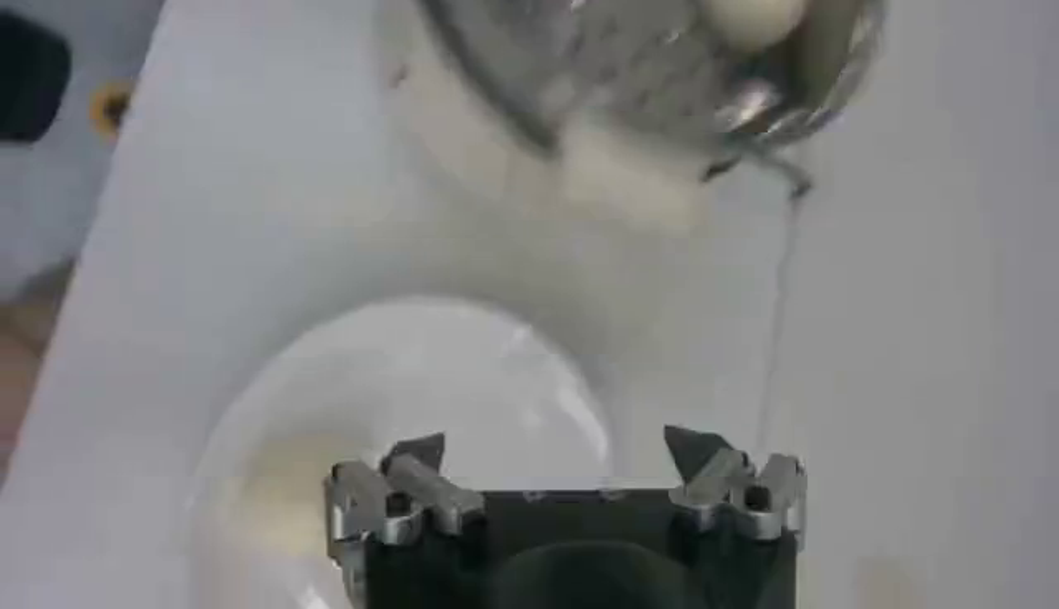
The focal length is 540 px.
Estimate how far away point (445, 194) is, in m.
0.44
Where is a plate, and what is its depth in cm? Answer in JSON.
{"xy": [414, 398], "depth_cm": 41.4}
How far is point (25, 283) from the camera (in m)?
0.76
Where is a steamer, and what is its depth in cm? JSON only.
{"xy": [664, 83], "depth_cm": 35.0}
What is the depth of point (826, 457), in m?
0.50
